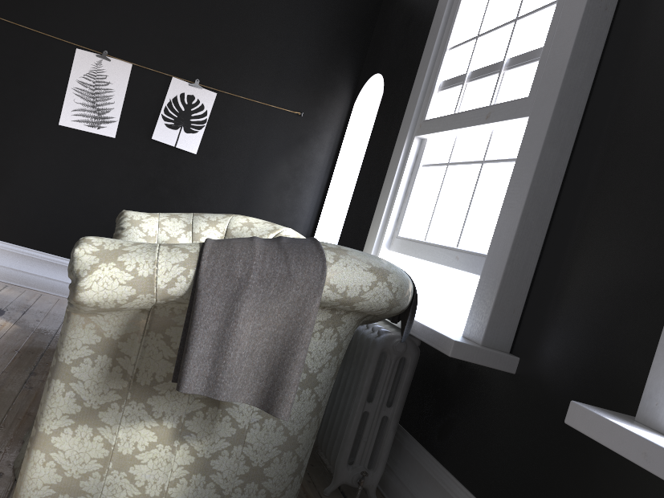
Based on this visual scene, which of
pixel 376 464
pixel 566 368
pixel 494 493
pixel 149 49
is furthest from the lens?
pixel 149 49

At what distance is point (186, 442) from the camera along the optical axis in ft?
7.80

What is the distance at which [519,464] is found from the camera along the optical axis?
2.63m

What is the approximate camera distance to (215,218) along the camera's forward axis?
465cm

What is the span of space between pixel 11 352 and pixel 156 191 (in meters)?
2.47

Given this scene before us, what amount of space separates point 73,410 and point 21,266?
4158 millimetres

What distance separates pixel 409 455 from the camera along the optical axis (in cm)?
343

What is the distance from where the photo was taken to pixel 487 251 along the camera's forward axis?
10.1ft

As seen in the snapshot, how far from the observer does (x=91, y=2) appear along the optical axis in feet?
19.7

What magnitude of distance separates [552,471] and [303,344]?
38.8 inches

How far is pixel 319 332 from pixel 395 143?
9.26 ft

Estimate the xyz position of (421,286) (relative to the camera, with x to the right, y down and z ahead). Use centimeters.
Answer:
(59, 24, 463)

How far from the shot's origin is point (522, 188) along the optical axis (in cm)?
290

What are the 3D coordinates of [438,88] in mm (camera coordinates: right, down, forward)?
(645, -967, 4307)

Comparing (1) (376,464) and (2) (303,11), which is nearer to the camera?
(1) (376,464)

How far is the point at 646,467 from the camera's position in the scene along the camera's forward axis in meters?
1.66

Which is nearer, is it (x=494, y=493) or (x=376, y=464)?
(x=494, y=493)

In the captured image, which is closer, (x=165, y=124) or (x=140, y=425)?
(x=140, y=425)

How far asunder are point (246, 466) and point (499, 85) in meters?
2.19

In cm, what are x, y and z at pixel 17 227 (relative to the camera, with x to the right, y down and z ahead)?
(-265, -18, 600)

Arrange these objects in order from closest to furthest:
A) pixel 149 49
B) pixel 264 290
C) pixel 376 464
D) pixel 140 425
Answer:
pixel 264 290 < pixel 140 425 < pixel 376 464 < pixel 149 49

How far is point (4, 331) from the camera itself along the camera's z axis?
14.6ft

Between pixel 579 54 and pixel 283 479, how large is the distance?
2.01 metres
